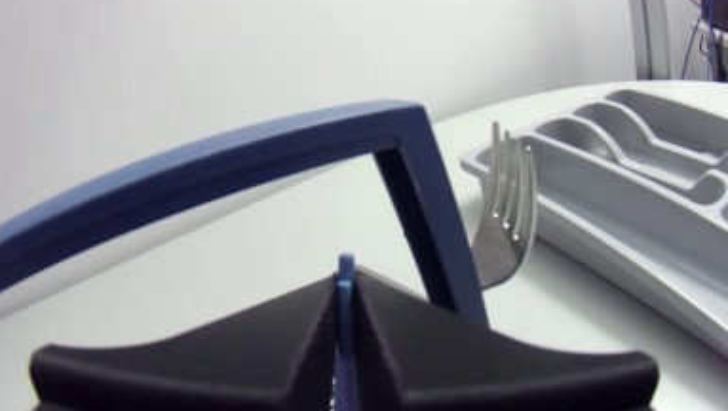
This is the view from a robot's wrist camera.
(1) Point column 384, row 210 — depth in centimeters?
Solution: 49.1
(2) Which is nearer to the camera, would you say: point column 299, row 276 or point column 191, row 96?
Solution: point column 299, row 276
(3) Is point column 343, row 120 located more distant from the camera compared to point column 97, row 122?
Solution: No.
